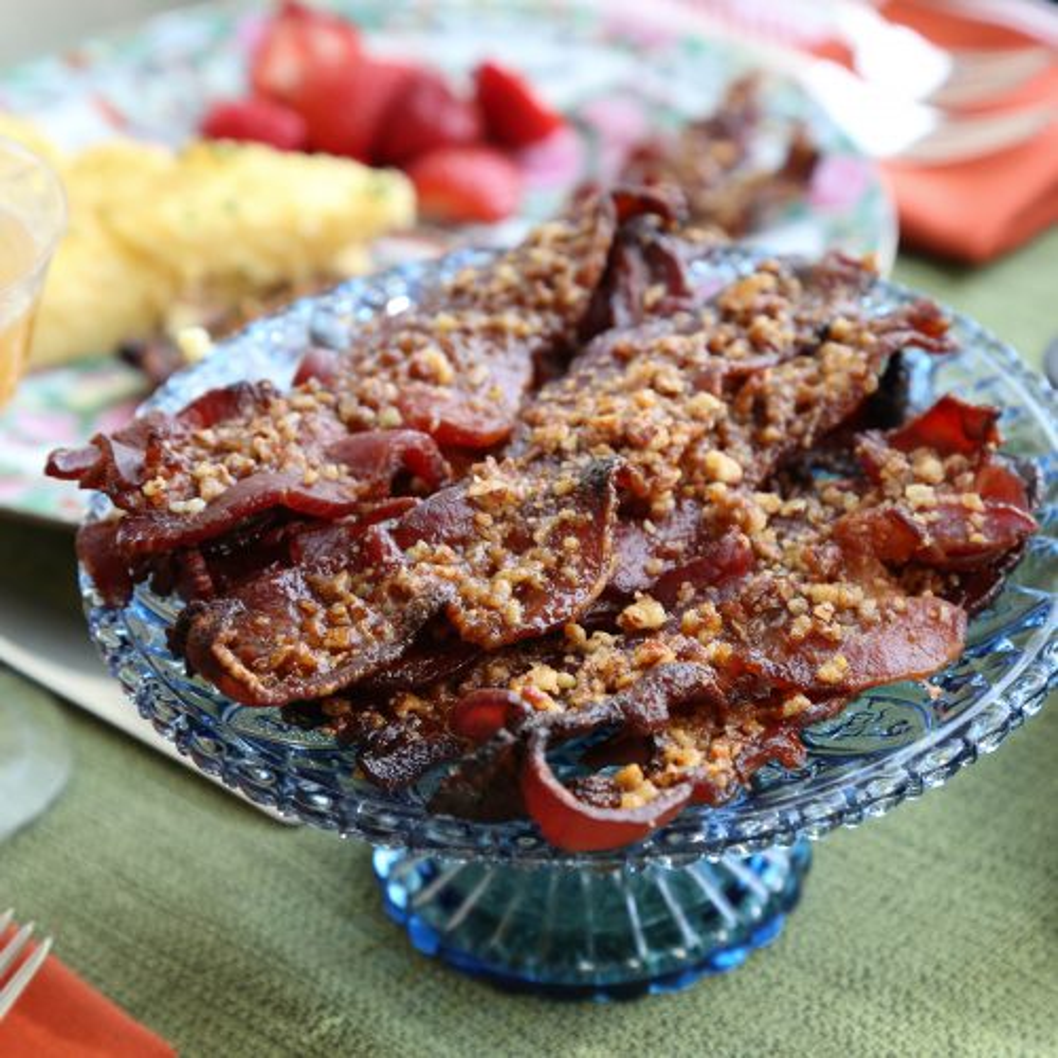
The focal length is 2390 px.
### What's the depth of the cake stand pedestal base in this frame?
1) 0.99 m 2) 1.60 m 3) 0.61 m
3)

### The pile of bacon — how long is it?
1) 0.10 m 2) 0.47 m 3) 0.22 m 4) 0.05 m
3)

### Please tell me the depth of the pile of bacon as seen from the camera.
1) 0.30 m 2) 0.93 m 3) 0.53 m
3)

